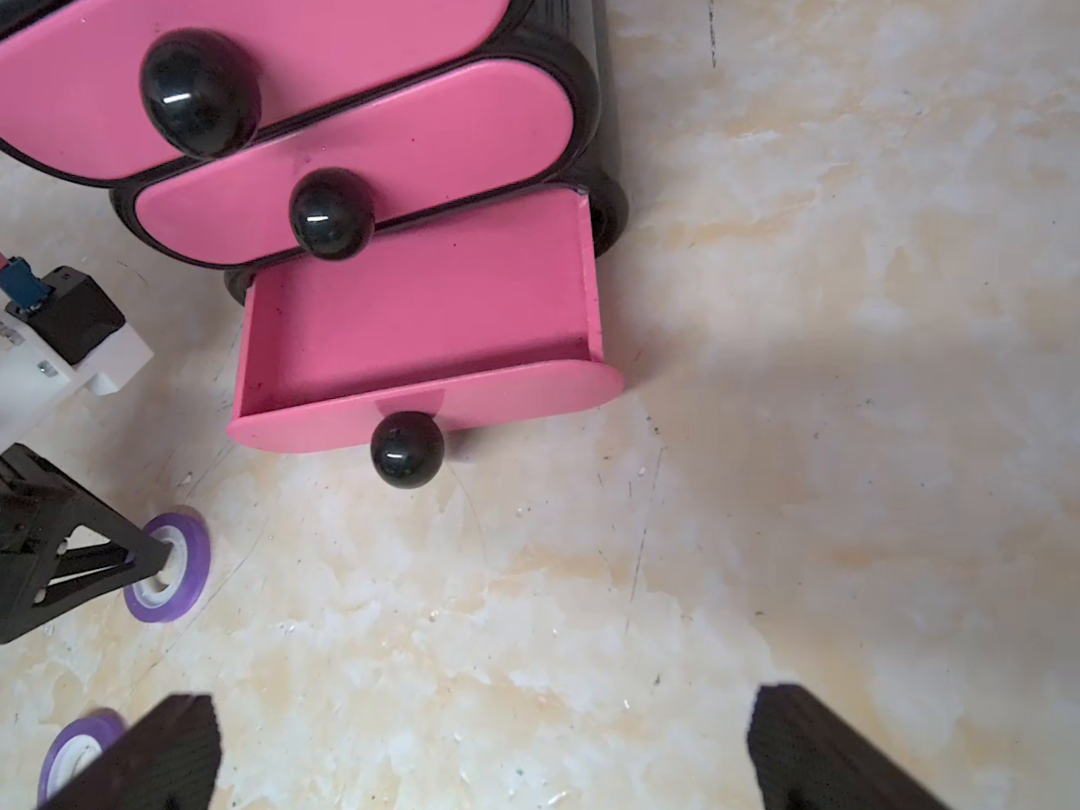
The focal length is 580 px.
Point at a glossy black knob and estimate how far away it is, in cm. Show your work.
Location: (202, 100)
Edge pixels: (147, 110), (254, 75)
Apparent span = √((254 - 147)² + (110 - 75)²) = 113 px
Real span ≈ 3.0 cm
Distance from the camera = focal length × real span / apparent span = 580 × 3.0 / 113 = 15.4 cm
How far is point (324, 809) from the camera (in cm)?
25.2
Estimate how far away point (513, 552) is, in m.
0.25
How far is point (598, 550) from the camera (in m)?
0.24
